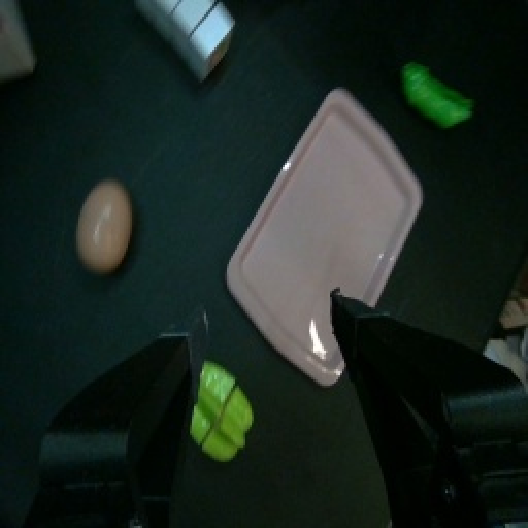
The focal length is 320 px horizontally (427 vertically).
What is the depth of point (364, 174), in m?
0.340
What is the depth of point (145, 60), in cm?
30.1
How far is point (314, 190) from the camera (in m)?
0.328
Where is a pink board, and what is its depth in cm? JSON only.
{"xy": [339, 213], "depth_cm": 33.2}
